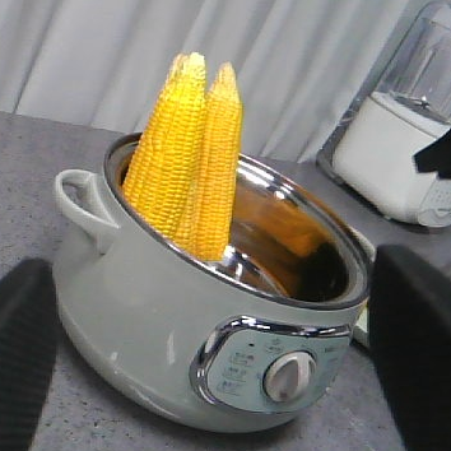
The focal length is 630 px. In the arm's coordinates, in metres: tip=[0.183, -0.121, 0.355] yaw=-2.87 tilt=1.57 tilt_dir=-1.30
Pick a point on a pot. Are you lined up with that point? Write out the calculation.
Pot: at (229, 345)
Spot straight below the gripper: below the picture
Gap right in the picture ≈ 0.101 m
Gap up in the picture ≈ 0.228 m
Picture right, in the arm's axes = (cos(yaw), sin(yaw)) = (cos(-2.87), sin(-2.87)) = (-0.963, -0.268)
Picture up, in the arm's axes = (-sin(yaw), cos(yaw)) = (0.268, -0.963)
Move = gap right × picture right + gap up × picture up = 0.101 × (-0.963, -0.268) + 0.228 × (0.268, -0.963) = (-0.036, -0.247) m
New position = tip + move = (0.183, -0.121) + (-0.036, -0.247) = (0.147, -0.368) m
Length of the move = √((-0.036)² + (-0.247)²) = 0.250 m
Lined up (within 0.02 m)? 0.250 ≥ 0.02, so no
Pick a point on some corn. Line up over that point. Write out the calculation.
Corn: at (164, 161)
Spot straight below the gripper: below the picture
Gap right in the picture ≈ 0.025 m
Gap up in the picture ≈ 0.324 m
Picture right, in the arm's axes = (cos(yaw), sin(yaw)) = (cos(-2.87), sin(-2.87)) = (-0.963, -0.268)
Picture up, in the arm's axes = (-sin(yaw), cos(yaw)) = (0.268, -0.963)
Move = gap right × picture right + gap up × picture up = 0.025 × (-0.963, -0.268) + 0.324 × (0.268, -0.963) = (0.063, -0.319) m
New position = tip + move = (0.183, -0.121) + (0.063, -0.319) = (0.246, -0.440) m
Length of the move = √(0.063² + (-0.319)²) = 0.325 m
Lined up already (within 0.02 m)? 0.325 ≥ 0.02, so no
